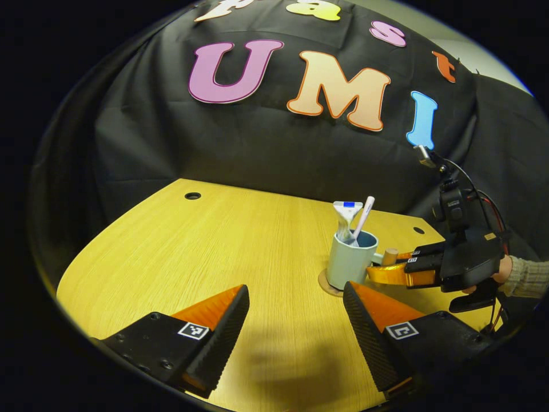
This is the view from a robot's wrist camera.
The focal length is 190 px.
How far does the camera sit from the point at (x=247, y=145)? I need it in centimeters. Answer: 58.6 centimeters or so.
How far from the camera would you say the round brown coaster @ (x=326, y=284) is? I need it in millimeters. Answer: 290 millimeters from the camera.
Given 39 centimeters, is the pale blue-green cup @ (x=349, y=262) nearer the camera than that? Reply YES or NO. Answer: YES.
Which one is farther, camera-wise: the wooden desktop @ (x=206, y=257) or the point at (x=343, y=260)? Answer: The wooden desktop @ (x=206, y=257) is more distant.
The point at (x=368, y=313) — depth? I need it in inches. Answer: The point at (x=368, y=313) sits about 3.3 inches away.
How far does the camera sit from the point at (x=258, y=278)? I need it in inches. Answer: The depth is 11.7 inches.
